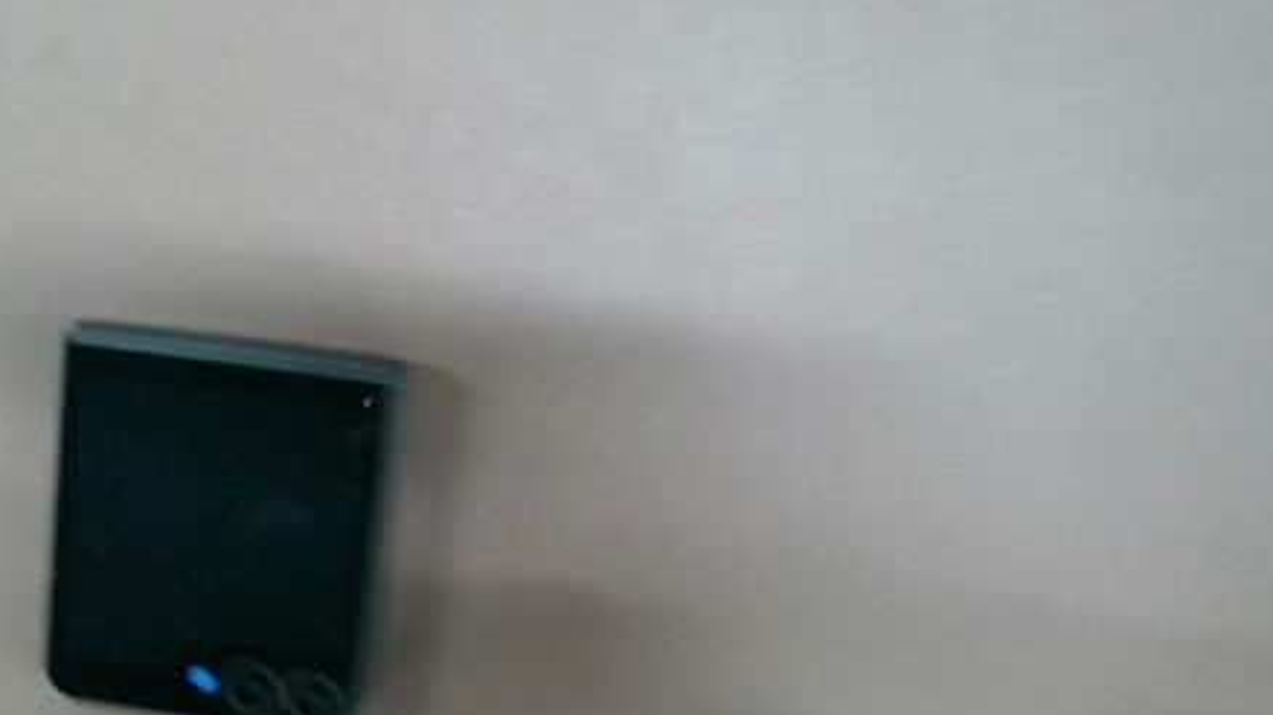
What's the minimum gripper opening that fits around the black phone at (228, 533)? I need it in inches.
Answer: about 2.7 inches
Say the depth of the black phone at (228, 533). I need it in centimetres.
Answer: about 24.1 centimetres
